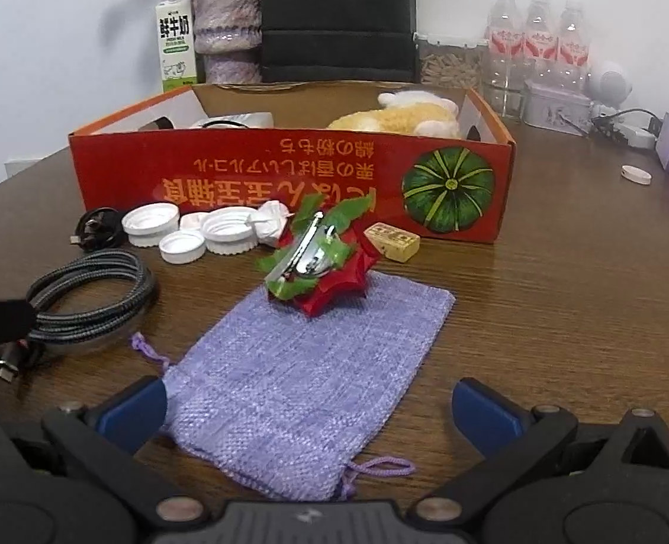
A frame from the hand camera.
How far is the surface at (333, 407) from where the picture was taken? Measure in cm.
16.7 centimetres
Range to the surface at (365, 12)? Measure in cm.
60.5 centimetres
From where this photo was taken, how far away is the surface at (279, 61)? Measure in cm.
68.0 centimetres
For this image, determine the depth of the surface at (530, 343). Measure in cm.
20.4 centimetres
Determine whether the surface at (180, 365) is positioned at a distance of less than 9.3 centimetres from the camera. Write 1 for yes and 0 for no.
0
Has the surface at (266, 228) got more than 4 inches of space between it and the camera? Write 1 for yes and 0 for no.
1
